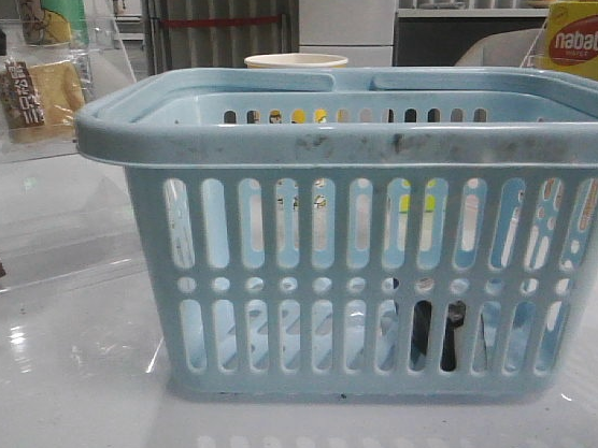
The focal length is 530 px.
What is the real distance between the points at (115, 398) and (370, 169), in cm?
22.5
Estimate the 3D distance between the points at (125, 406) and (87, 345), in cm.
8.2
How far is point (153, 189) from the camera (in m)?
0.274
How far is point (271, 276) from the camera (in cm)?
29.5
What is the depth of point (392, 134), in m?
0.237
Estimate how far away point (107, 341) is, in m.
0.404
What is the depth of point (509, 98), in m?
0.434
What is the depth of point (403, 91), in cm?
44.0
